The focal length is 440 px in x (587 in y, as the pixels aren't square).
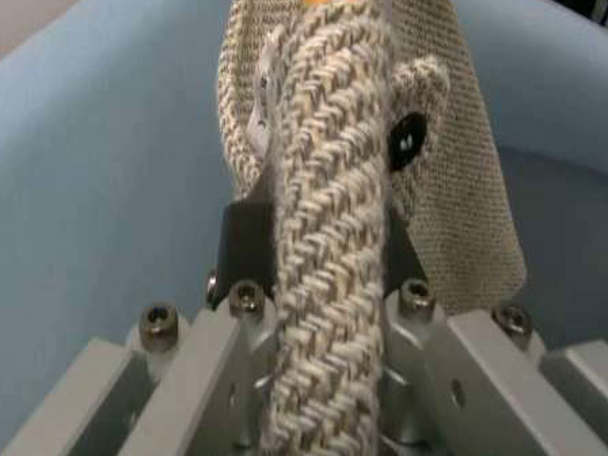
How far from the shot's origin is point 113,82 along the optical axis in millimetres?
508

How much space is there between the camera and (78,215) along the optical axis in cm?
48.9

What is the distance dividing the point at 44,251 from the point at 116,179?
10.5 centimetres

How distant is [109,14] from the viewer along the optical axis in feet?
1.732

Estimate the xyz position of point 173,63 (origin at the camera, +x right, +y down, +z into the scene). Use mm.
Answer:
(-177, -166, 569)

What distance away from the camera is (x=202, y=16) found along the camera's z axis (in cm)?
60.0

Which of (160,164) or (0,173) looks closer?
(0,173)

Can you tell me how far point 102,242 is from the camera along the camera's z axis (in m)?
0.523

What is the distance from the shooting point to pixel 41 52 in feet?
1.561

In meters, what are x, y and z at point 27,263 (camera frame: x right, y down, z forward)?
(-0.300, 0.030, 0.449)

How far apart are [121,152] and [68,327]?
17.1cm

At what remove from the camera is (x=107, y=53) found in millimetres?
508

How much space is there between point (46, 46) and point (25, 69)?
0.037m

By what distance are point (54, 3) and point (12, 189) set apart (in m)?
0.224

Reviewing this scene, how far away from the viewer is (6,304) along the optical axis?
43.6 cm

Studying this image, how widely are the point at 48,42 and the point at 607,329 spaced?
71.9 cm

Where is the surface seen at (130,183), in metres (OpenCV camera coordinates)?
(-0.223, -0.042, 0.543)

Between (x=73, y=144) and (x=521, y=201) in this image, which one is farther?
(x=521, y=201)

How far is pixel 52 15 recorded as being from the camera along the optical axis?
1.764 feet

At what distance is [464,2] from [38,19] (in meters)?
0.589

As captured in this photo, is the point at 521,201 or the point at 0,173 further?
the point at 521,201
